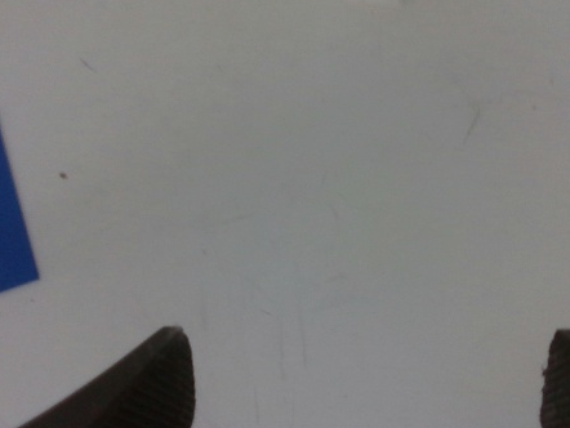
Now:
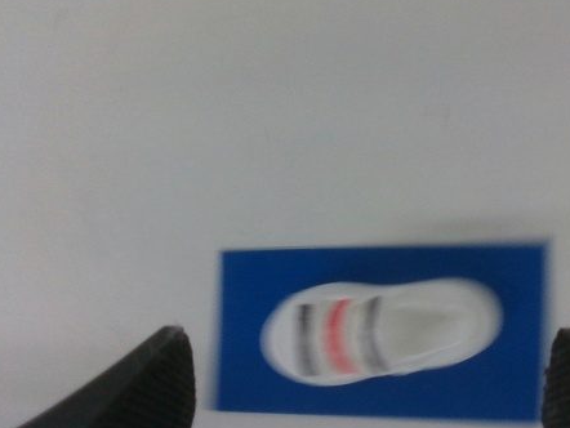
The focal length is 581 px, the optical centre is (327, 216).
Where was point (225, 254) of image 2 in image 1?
out of view
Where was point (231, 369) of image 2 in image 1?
out of view
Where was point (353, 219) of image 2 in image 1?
out of view
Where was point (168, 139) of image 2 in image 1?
out of view
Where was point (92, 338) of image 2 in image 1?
out of view
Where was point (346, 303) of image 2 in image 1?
out of view
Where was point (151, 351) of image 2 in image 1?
on the gripper
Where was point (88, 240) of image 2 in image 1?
out of view
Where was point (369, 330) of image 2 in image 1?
out of view
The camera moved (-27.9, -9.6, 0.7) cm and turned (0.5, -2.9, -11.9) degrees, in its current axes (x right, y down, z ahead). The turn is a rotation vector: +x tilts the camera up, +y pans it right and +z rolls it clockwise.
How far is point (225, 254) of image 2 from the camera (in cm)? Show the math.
Same point in image 1: out of view, so can't triangulate
Depth by eye ≈ 35.8 cm
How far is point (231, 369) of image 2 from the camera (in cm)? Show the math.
Same point in image 1: out of view, so can't triangulate
Depth by eye ≈ 34.8 cm
